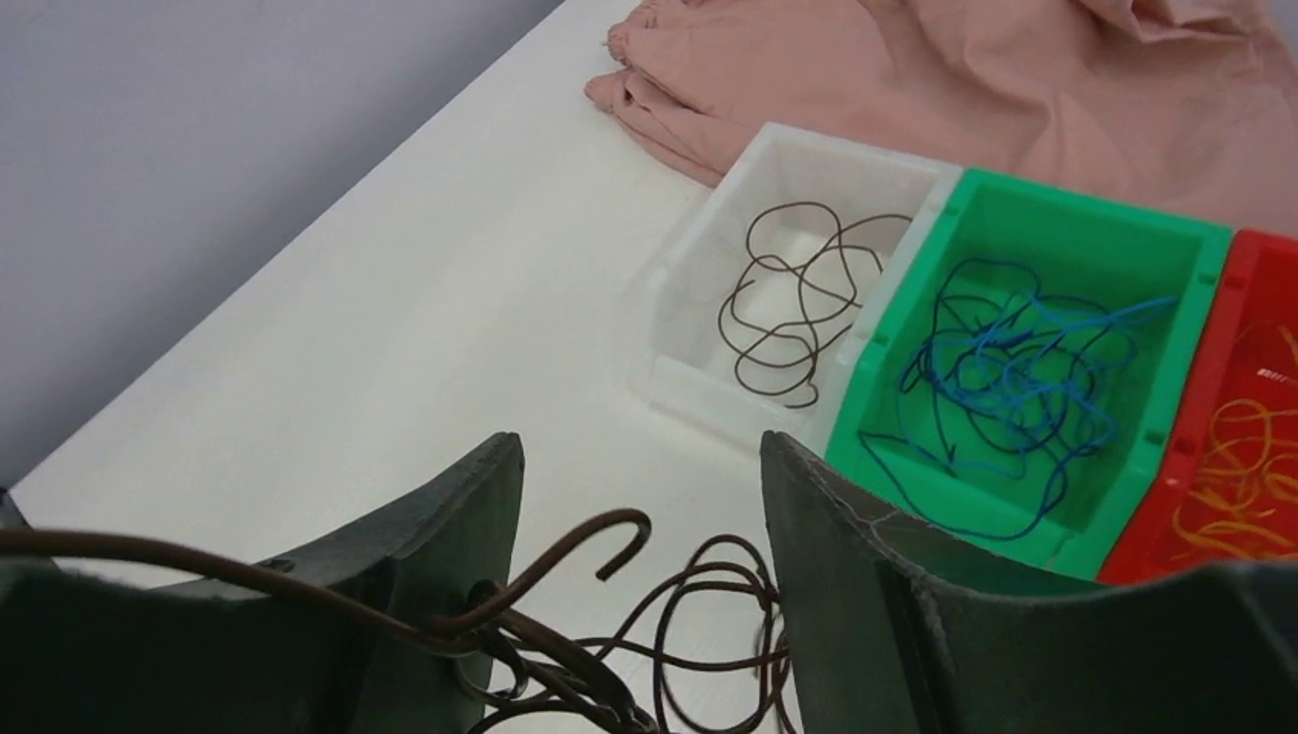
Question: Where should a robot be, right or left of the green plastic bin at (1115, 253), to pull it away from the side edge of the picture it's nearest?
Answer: Left

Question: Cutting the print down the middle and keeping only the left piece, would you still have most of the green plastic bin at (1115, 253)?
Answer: No

